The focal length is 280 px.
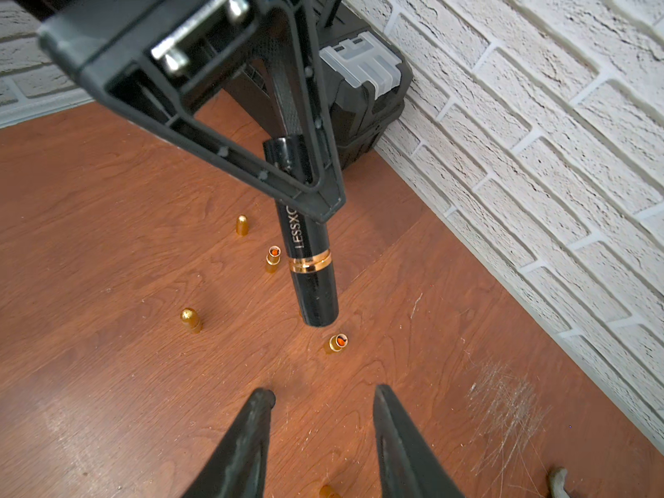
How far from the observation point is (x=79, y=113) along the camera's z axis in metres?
0.458

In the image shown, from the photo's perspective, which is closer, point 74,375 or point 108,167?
point 74,375

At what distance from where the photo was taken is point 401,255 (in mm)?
519

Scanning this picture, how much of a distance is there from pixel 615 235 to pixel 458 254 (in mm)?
221

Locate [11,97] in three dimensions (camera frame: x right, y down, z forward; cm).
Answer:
(-51.7, -22.8, 43.7)

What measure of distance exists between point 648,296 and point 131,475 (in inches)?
28.65

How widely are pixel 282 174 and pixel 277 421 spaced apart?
13.81 inches

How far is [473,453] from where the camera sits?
414 mm

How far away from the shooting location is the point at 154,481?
30.7cm

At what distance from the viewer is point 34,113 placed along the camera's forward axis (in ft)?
1.438

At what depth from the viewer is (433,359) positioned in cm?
45.5

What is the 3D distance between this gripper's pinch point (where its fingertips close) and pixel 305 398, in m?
0.320

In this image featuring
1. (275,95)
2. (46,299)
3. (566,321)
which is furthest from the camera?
(566,321)

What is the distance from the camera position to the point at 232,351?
38.0cm

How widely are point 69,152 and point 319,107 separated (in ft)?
1.719

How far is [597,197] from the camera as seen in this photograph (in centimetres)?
41.5

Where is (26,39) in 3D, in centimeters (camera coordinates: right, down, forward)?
(-46.9, -30.1, 41.6)

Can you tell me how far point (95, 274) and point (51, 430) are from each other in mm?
169

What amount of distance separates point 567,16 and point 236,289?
1.787ft

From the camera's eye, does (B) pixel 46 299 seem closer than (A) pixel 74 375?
No

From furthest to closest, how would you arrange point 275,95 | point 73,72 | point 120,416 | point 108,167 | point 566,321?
point 566,321 > point 108,167 > point 120,416 > point 275,95 > point 73,72

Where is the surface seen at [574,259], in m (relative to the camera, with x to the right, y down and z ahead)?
(0.409, 0.017, 0.477)

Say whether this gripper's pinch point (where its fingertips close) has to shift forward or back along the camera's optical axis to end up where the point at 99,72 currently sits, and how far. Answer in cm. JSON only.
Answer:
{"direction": "back", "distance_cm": 2.9}

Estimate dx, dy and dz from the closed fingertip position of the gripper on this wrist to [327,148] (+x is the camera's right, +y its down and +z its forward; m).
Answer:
(-0.001, -0.088, 0.018)

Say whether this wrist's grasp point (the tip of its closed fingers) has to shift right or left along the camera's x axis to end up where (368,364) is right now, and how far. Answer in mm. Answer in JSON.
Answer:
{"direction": "right", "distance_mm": 55}

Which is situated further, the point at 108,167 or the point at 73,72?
the point at 108,167

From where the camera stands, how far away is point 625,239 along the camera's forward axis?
1.361ft
